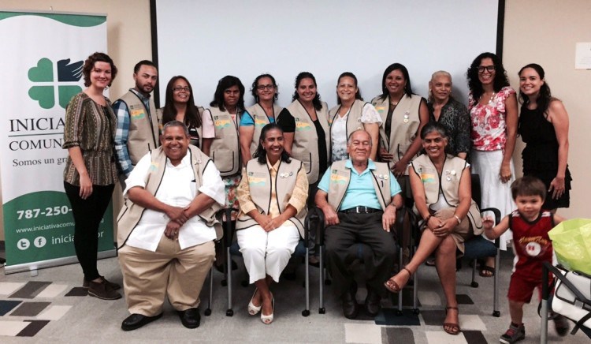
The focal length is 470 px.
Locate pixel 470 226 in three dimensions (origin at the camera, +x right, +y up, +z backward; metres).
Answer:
(1.09, -0.34, -2.96)

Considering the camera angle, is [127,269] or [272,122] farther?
[272,122]

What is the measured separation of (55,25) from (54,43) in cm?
13

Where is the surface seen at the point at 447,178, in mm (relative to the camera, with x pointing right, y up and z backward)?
(991, -44, -3070)

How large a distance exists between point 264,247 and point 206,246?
349 millimetres

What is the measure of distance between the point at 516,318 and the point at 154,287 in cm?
209

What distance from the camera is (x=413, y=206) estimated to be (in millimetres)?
3338

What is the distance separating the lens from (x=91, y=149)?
311 cm

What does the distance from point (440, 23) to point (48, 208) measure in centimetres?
352

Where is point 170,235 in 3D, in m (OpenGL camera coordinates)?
(-0.74, -0.37, -2.79)

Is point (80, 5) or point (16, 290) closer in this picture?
point (16, 290)

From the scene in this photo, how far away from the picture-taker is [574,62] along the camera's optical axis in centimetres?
385

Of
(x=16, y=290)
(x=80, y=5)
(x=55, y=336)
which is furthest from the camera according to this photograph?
(x=80, y=5)

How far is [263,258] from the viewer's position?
2.85m

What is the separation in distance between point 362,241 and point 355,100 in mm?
1138

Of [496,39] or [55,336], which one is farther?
[496,39]

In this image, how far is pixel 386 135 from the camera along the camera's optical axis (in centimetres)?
361

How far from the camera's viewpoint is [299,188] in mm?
3117

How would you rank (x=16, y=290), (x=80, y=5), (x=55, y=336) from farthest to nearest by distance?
(x=80, y=5)
(x=16, y=290)
(x=55, y=336)

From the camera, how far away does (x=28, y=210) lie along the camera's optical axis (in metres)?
3.74

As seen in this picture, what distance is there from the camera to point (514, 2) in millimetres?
3842

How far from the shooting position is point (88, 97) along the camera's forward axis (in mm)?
3084

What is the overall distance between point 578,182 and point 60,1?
467 centimetres
